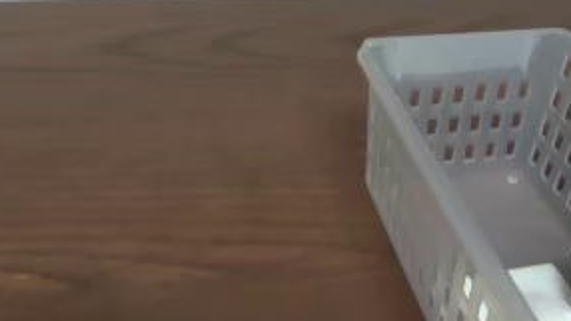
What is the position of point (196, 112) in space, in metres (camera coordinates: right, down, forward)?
(-0.061, -0.034, 0.446)

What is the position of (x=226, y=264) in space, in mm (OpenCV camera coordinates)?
(-30, 52, 336)

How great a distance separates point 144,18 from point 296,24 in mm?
133

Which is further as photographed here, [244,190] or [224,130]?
[224,130]

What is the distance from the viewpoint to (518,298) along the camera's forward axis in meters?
0.212

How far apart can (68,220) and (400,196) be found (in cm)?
17.8

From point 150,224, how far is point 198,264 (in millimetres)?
40

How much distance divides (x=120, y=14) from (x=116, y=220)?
26.7cm

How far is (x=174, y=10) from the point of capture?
572 millimetres

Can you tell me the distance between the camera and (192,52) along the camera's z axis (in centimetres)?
51.1

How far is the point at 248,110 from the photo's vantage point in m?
0.449

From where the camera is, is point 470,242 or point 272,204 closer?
point 470,242

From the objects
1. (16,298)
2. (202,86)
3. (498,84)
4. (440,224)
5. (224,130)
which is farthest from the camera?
(202,86)

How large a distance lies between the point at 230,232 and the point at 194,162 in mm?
65

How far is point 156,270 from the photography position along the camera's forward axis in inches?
13.01

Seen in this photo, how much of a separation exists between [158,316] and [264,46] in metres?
0.276

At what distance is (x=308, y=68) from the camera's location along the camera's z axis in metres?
0.498

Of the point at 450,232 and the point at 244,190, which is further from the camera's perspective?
the point at 244,190

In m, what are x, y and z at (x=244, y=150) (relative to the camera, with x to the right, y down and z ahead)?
(-0.026, -0.007, 0.413)

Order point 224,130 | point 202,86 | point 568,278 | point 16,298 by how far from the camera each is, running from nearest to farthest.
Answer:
point 16,298
point 568,278
point 224,130
point 202,86

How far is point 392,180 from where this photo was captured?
0.329 m

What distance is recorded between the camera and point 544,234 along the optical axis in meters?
0.362

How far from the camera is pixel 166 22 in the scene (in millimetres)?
553
